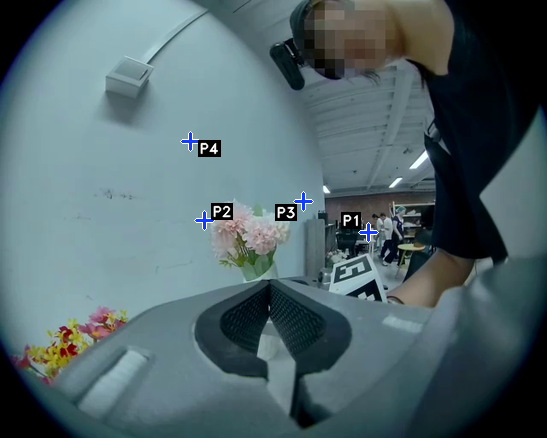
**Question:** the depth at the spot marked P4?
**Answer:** 27.9 cm

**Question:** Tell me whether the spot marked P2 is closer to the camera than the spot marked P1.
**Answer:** Yes

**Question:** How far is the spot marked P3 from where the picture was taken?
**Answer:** 90.0 cm

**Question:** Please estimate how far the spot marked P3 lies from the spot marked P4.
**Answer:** 76.8 cm

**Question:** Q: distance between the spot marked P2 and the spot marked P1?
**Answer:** 345.8 cm

